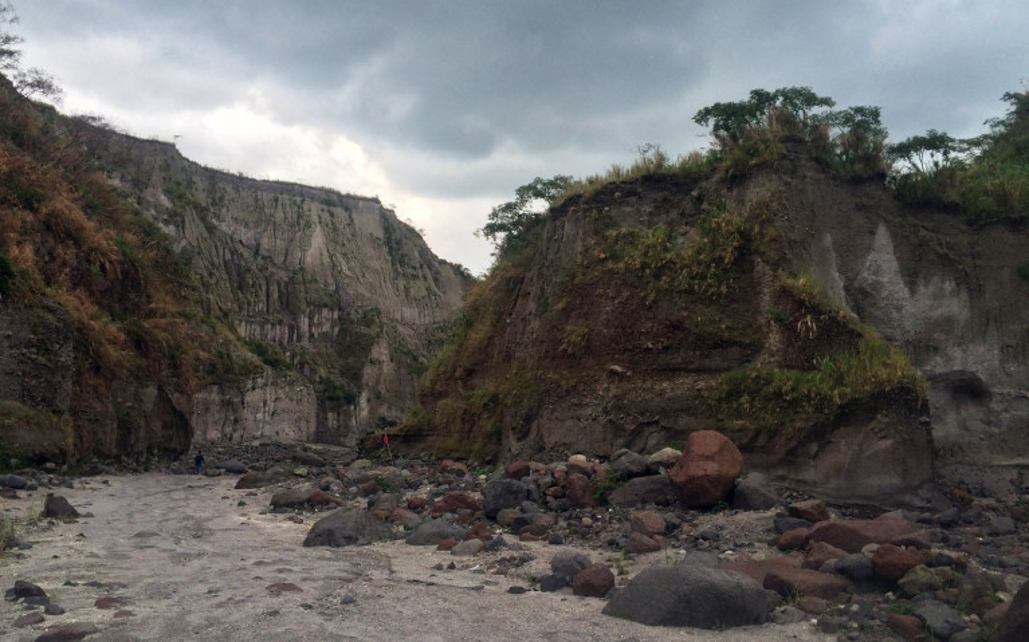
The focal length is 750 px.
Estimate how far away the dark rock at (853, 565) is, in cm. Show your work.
Endpoints: (834, 567), (873, 567)
Actual size ≈ 34.7 cm
Size in the image = 873 - 834 = 39 px
Depth = focal length * actual size / size in the image = 750 * 34.7 / 39 = 667.3 cm
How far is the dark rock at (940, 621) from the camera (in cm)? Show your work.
Endpoints: (925, 600), (954, 634)
Actual size ≈ 33.3 cm
Size in the image = sqrt((954 - 925)^2 + (634 - 600)^2) = 45 px
Depth = focal length * actual size / size in the image = 750 * 33.3 / 45 = 555.0 cm
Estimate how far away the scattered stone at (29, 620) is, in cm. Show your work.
Endpoints: (13, 624), (44, 615)
Actual size ≈ 25.3 cm
Size in the image = sqrt((44 - 13)^2 + (624 - 615)^2) = 32 px
Depth = focal length * actual size / size in the image = 750 * 25.3 / 32 = 593.0 cm
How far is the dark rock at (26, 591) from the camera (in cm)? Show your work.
Endpoints: (5, 593), (46, 593)
Actual size ≈ 35.7 cm
Size in the image = 46 - 5 = 41 px
Depth = focal length * actual size / size in the image = 750 * 35.7 / 41 = 653.0 cm
